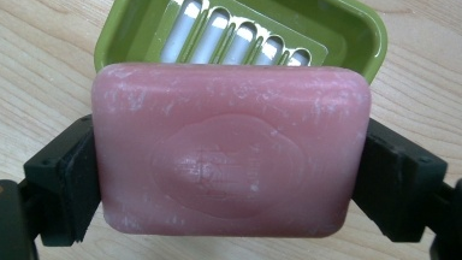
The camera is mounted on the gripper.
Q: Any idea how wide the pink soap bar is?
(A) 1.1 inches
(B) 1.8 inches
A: B
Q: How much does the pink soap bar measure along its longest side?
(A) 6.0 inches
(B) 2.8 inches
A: B
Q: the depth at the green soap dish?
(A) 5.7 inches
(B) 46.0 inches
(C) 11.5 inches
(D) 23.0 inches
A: A
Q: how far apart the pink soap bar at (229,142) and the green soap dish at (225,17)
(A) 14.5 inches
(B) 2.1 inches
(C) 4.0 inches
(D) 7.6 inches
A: C
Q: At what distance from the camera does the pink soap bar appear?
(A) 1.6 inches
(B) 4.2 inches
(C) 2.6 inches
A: C
